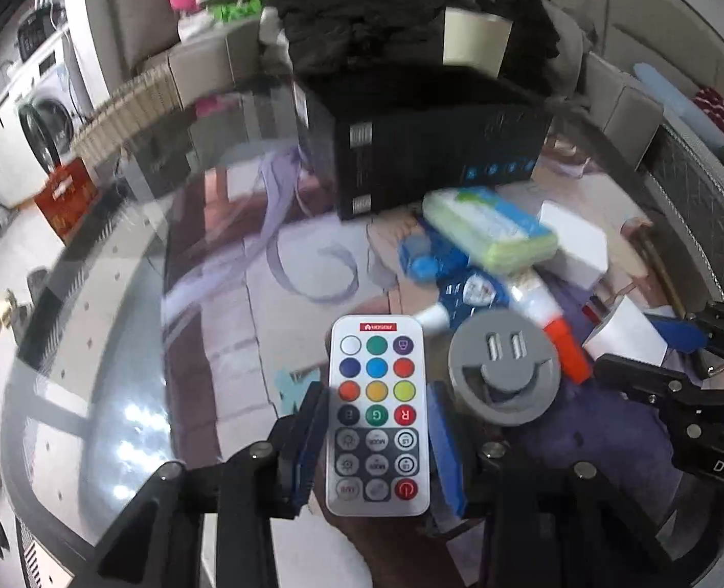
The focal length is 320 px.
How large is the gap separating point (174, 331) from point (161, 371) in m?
0.03

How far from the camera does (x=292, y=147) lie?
269 millimetres

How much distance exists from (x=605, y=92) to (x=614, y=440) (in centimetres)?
95.2

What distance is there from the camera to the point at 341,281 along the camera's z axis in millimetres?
180

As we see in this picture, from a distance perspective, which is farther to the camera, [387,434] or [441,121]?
[441,121]

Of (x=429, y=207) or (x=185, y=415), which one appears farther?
(x=429, y=207)

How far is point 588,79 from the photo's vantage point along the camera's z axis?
0.60 m

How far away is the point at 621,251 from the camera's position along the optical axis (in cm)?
19.6

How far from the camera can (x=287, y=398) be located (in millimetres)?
143

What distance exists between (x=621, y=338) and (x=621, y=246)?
0.14 metres

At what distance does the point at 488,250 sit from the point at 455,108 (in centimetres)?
9.1

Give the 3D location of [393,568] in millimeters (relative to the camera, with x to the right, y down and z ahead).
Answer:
(12, 117, 96)

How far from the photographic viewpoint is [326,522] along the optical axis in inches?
4.31

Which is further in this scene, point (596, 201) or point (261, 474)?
point (596, 201)

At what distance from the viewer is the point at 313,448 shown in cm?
9.1

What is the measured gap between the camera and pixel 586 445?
0.12 meters

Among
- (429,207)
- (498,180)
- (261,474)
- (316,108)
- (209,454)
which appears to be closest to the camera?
(261,474)

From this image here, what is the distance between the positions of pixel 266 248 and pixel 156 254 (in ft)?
0.31

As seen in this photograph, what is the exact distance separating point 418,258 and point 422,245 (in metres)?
0.01

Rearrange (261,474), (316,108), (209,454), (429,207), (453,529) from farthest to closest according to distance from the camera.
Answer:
(429,207) > (316,108) > (209,454) > (453,529) > (261,474)

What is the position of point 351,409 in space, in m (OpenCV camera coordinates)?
(-0.005, 0.046, 0.119)

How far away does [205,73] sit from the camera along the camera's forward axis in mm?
562

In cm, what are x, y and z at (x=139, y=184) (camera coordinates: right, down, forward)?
(-25.0, -12.6, 27.2)
